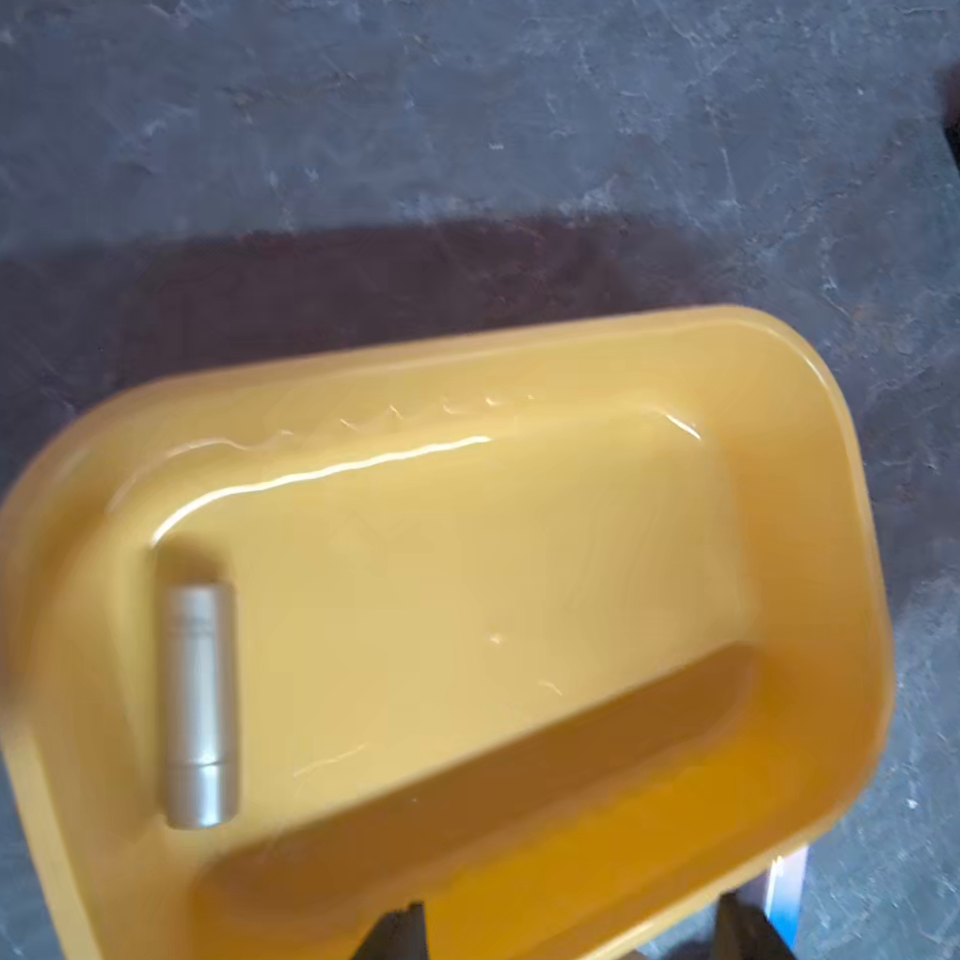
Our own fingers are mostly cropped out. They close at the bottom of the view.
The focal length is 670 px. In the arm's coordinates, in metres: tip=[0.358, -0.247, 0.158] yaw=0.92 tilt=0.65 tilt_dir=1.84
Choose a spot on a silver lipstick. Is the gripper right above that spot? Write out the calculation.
Silver lipstick: pixel (199, 703)
Going straight down, the gripper lands at: (393, 738)
Gap right in the image ≈ -0.056 m
Gap up in the image ≈ 0.018 m
Image right, in the arm's axes = (cos(yaw), sin(yaw)) = (cos(0.92), sin(0.92)) = (0.606, 0.796)
Image up, in the arm's axes = (-sin(yaw), cos(yaw)) = (-0.796, 0.606)
Move = gap right × image right + gap up × image up = -0.056 × (0.606, 0.796) + 0.018 × (-0.796, 0.606) = (-0.048, -0.034) m
Goal = tip + move = (0.358, -0.247) + (-0.048, -0.034) = (0.310, -0.281) m
Distance to move = √((-0.048)² + (-0.034)²) = 0.059 m
Lined up (within 0.02 m)? 0.059 ≥ 0.02, so no
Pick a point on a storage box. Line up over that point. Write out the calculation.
Storage box: pixel (797, 552)
Going straight down, the gripper lands at: (393, 738)
Gap right in the image ≈ 0.149 m
Gap up in the image ≈ 0.060 m
Image right, in the arm's axes = (cos(yaw), sin(yaw)) = (cos(0.92), sin(0.92)) = (0.606, 0.796)
Image up, in the arm's axes = (-sin(yaw), cos(yaw)) = (-0.796, 0.606)
Move = gap right × image right + gap up × image up = 0.149 × (0.606, 0.796) + 0.060 × (-0.796, 0.606) = (0.043, 0.155) m
Goal = tip + move = (0.358, -0.247) + (0.043, 0.155) = (0.401, -0.092) m
Distance to move = √(0.043² + 0.155²) = 0.161 m
Lined up already (within 0.02 m)? 0.161 ≥ 0.02, so no
